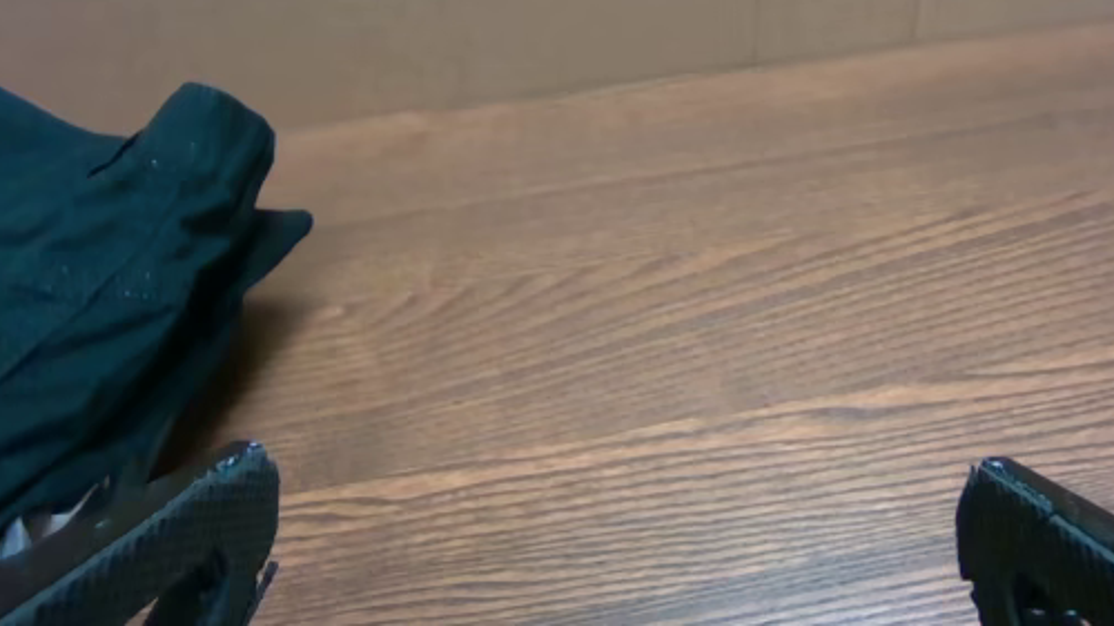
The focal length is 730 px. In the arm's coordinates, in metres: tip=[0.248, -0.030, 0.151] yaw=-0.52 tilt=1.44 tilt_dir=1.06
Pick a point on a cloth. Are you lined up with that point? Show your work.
Cloth: pixel (94, 239)
Spot straight below the gripper: below the image
Offset right in the image ≈ -0.195 m
Offset up in the image ≈ 0.152 m
Image right, in the arm's axes = (cos(yaw), sin(yaw)) = (cos(-0.52), sin(-0.52)) = (0.868, -0.497)
Image up, in the arm's axes = (-sin(yaw), cos(yaw)) = (0.497, 0.868)
Move = offset right · image right + offset up · image up = -0.195 · (0.868, -0.497) + 0.152 · (0.497, 0.868) = (-0.094, 0.229) m
Target = tip + move = (0.248, -0.030) + (-0.094, 0.229) = (0.154, 0.199) m
Length of the move = √((-0.094)² + 0.229²) = 0.248 m
Lined up (within 0.02 m)? 0.248 ≥ 0.02, so no
